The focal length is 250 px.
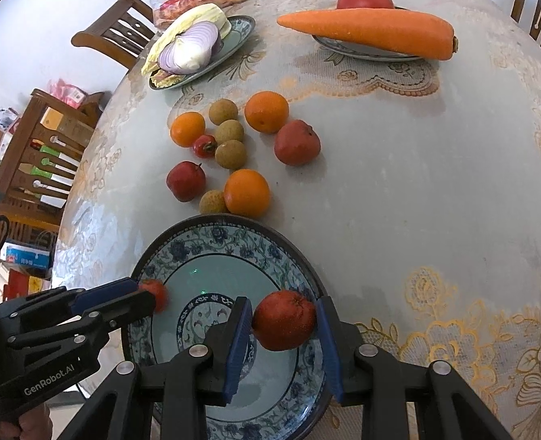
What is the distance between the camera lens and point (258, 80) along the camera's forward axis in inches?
9.32

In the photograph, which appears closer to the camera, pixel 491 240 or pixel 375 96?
pixel 491 240

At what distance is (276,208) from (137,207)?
0.521 ft

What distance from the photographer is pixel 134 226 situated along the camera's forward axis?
0.231m

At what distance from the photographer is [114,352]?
0.639 feet

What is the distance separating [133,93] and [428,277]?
0.497 metres

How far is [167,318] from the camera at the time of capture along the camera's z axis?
0.573 feet

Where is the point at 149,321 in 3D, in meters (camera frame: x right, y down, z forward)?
(-0.103, 0.083, 0.178)

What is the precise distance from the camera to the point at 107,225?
0.254 metres

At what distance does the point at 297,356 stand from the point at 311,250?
0.224ft

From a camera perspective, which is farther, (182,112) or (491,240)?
(182,112)

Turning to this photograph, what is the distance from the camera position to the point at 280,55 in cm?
24.3

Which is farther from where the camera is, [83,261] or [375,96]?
[83,261]

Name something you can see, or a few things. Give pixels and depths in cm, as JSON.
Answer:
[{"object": "blue-patterned plate", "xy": [220, 247], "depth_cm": 17.3}, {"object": "red-orange fruit", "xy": [284, 320], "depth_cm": 10.3}]

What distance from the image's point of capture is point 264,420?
0.400 ft

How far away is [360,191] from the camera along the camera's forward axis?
6.31 inches

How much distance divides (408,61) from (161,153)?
27.9cm

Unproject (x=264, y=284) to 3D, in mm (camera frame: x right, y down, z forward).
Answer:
(-4, 41, 155)
